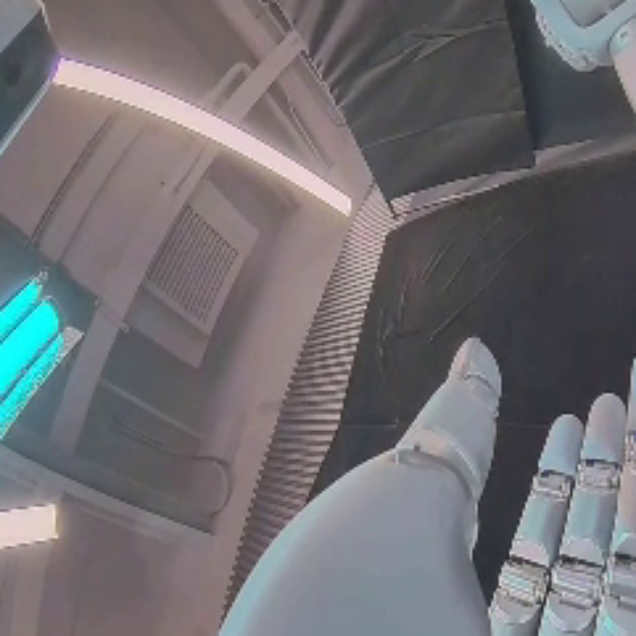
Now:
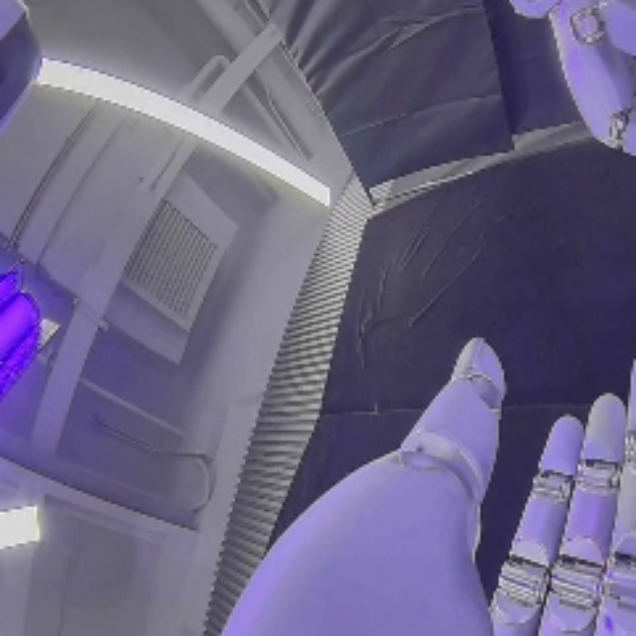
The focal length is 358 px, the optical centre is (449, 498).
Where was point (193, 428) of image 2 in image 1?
[212, 432]
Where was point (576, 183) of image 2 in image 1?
[599, 201]
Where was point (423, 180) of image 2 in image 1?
[445, 194]
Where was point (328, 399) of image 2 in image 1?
[348, 410]
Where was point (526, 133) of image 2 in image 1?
[548, 149]
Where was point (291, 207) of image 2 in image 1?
[312, 216]
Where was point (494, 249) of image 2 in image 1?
[517, 265]
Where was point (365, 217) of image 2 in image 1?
[386, 228]
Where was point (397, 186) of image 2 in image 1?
[418, 199]
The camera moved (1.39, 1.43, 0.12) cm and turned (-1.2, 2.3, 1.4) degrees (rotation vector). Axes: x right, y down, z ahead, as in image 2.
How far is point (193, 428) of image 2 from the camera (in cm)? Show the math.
Same point in image 1: (212, 432)
Lens distortion: too large to triangulate
Depth by eye ≈ 167.3 cm
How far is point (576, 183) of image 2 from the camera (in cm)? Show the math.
Same point in image 1: (599, 201)
Lens distortion: too large to triangulate
Depth by eye ≈ 86.4 cm
